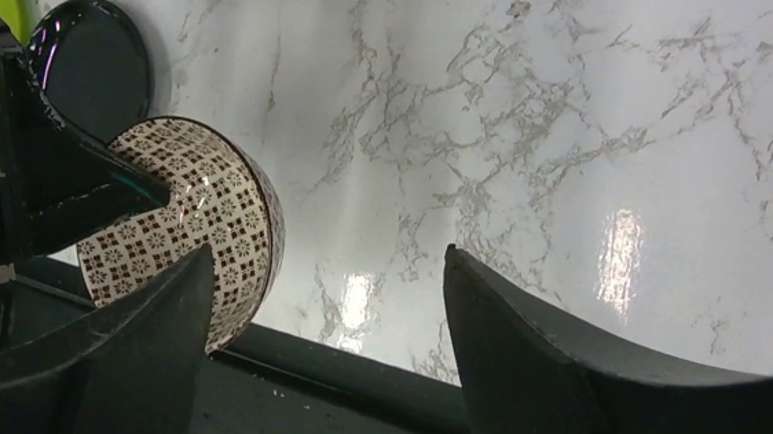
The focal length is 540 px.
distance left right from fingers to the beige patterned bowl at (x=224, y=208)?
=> left 4.5 cm
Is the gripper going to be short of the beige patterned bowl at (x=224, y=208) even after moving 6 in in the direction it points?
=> no
